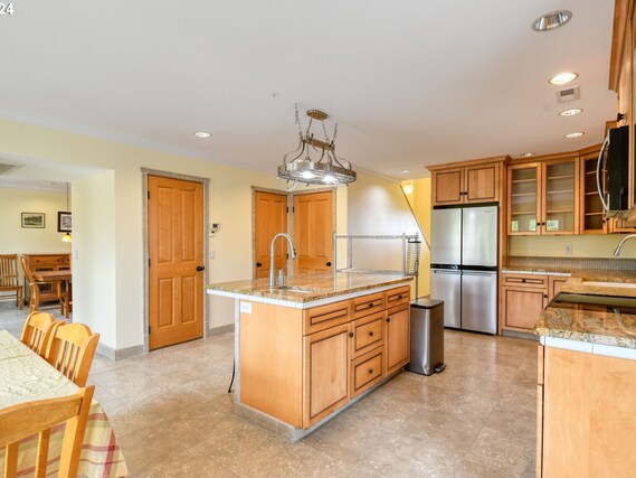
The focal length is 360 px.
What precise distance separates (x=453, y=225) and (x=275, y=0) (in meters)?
4.02

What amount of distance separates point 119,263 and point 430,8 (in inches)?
144

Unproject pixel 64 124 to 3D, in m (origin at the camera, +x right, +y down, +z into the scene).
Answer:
(-2.36, -1.06, 3.40)

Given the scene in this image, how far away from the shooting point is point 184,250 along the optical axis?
4.47 meters

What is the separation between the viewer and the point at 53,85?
8.48ft

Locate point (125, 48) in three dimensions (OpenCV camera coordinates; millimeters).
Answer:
(-1094, -1082, 2075)

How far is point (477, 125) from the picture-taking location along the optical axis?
11.3 feet

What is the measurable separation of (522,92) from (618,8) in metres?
1.15

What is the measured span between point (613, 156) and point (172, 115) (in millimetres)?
3111

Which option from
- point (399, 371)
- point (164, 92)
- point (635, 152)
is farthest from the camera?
point (399, 371)

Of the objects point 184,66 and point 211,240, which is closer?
point 184,66

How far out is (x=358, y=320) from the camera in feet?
8.94

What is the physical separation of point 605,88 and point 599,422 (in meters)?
2.39

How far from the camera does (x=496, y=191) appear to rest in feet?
15.5

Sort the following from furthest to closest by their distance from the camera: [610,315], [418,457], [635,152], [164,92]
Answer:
[164,92]
[418,457]
[610,315]
[635,152]

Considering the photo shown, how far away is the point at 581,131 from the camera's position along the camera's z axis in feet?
11.9

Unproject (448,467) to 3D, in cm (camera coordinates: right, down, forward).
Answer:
(73, 128, 203)

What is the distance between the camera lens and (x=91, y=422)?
116cm

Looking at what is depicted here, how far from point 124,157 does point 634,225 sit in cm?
428

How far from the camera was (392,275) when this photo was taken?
3.54 meters

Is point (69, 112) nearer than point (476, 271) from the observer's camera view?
Yes

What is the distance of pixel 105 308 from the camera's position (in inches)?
156

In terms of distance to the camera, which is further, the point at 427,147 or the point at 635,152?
the point at 427,147
